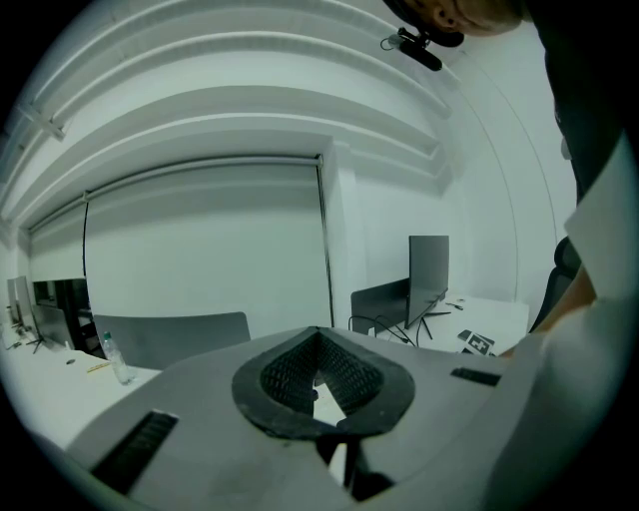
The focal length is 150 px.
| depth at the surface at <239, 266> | 71.8 cm |
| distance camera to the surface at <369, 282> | 73.5 cm |
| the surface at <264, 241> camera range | 76.2 cm |
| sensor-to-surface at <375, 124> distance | 77.2 cm |
